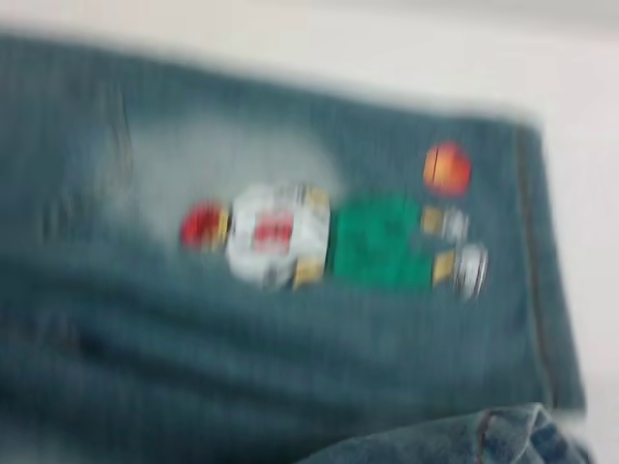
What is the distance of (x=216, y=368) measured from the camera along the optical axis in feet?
0.89

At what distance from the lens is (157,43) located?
0.41 metres

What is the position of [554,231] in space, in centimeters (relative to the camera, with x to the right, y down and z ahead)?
(13.4, -0.1, 33.2)

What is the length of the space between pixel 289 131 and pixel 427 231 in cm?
10.9

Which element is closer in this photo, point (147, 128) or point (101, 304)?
point (101, 304)

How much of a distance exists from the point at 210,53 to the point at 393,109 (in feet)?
0.44

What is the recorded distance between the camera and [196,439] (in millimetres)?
256

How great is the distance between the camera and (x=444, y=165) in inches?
14.03

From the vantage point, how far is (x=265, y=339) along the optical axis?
11.09 inches

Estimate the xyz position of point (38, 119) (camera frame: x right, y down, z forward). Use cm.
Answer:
(-17.2, -7.1, 36.5)

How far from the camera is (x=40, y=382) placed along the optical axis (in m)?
0.26

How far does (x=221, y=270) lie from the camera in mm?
310

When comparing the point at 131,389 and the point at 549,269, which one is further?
the point at 549,269

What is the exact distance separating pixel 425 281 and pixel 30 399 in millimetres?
196

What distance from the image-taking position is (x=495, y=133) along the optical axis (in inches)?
14.62

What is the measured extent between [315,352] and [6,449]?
14.1cm

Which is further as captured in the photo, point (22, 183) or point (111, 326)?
point (22, 183)

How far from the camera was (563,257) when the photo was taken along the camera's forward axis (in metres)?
0.32

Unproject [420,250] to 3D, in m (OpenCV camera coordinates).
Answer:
(0.057, 0.010, 0.322)

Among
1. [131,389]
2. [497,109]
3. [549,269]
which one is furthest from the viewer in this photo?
[497,109]

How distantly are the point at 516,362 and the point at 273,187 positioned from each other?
6.42 inches

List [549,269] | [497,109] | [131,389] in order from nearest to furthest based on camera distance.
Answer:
[131,389]
[549,269]
[497,109]

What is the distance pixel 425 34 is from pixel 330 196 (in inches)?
6.44
